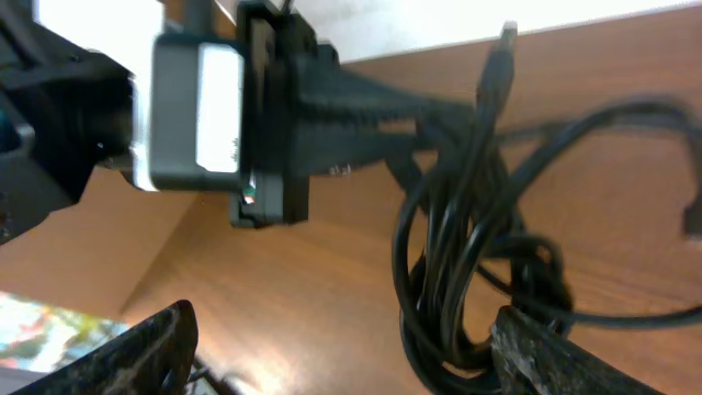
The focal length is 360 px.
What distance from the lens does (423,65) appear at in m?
0.727

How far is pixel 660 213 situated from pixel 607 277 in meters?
0.087

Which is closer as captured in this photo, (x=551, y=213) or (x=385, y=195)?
(x=551, y=213)

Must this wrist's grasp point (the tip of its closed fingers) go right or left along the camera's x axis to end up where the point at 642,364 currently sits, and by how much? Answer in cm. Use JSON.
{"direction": "right", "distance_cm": 25.9}

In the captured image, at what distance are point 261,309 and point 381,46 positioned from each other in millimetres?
615

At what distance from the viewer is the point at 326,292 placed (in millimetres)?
552

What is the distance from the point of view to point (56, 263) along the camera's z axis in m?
0.784

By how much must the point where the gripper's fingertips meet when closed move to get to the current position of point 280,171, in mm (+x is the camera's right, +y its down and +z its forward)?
(-28, -45, 54)

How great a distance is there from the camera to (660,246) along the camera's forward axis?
34.8 centimetres

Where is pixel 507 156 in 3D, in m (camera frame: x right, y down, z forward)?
(0.224, -0.056, 0.501)

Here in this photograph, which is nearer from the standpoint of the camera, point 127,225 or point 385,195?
point 385,195

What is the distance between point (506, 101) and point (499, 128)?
5.5 cm

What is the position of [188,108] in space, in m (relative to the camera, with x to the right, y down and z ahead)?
(-0.046, -0.025, 0.101)

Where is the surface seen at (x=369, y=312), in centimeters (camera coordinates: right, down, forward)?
(2.9, 16.0, 49.1)

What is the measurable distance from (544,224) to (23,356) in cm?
275.6

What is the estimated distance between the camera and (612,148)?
1.395 ft

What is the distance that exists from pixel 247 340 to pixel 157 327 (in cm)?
56.5

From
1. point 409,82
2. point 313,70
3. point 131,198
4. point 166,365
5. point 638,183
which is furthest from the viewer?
point 131,198

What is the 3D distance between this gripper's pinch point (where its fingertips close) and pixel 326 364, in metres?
0.437

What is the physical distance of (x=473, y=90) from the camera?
60.9 centimetres

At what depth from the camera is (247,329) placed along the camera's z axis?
0.603m

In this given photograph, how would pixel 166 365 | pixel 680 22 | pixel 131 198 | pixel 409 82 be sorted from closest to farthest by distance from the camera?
pixel 166 365, pixel 680 22, pixel 409 82, pixel 131 198

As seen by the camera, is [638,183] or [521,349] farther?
[638,183]

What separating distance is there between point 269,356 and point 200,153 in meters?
0.517

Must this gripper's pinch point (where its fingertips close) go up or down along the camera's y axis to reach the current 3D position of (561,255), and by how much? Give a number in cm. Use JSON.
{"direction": "down", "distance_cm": 3.1}

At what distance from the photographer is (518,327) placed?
87mm

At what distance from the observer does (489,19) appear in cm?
62.4
